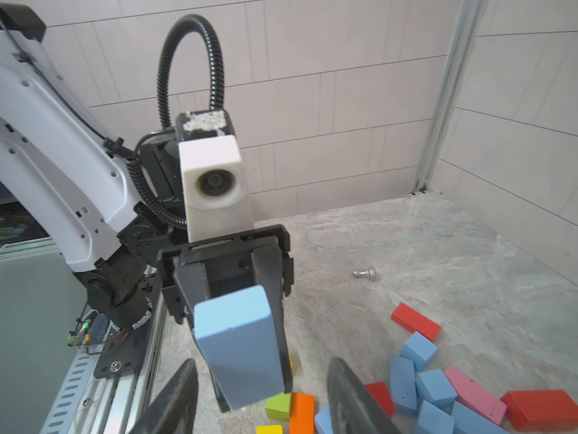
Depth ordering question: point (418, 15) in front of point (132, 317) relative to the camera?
No.

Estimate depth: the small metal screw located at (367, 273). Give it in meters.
Approx. 0.49 meters.

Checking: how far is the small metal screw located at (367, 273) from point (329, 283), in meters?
Approx. 0.07 meters.

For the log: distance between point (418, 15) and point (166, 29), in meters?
Approx. 0.55 meters.

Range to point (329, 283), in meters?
Approx. 0.48 meters.

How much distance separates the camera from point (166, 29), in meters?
Approx. 0.49 meters.

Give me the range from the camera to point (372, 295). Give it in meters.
Approx. 0.46 meters.

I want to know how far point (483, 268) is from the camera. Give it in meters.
Approx. 0.51 meters.

